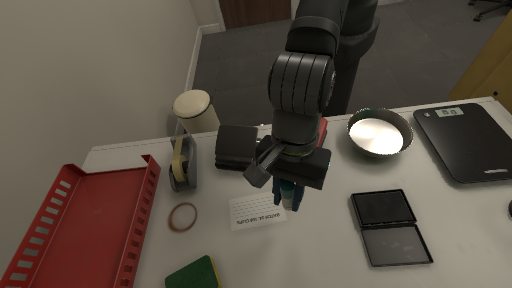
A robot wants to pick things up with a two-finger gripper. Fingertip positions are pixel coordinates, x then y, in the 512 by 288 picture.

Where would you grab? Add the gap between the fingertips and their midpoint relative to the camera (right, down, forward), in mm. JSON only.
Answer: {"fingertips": [[169, 160], [199, 157]], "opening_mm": 83, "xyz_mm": [-188, 39, 587]}

